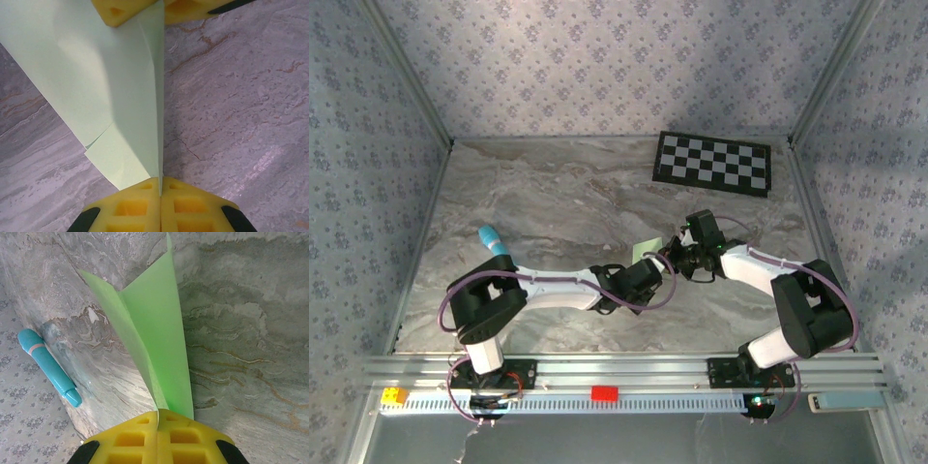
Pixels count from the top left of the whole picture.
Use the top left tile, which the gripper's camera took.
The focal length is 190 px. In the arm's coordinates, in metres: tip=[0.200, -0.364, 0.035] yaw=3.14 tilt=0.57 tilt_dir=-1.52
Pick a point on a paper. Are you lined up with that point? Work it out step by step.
Paper: pixel (96, 87)
Spot straight below the gripper: (160, 179)
Gap right in the image ≈ -0.039 m
Gap up in the image ≈ 0.056 m
Image right, in the arm's axes = (cos(yaw), sin(yaw)) = (cos(3.14), sin(3.14)) = (-1.000, 0.002)
Image up, in the arm's axes = (-sin(yaw), cos(yaw)) = (-0.002, -1.000)
Move = gap right * image right + gap up * image up = -0.039 * (-1.000, 0.002) + 0.056 * (-0.002, -1.000) = (0.039, -0.056) m
Goal = tip + move = (0.200, -0.364) + (0.039, -0.056) = (0.239, -0.420) m
Distance to move = sqrt(0.039^2 + (-0.056)^2) = 0.068 m
Lined up (within 0.02 m)? 0.068 >= 0.02, so no
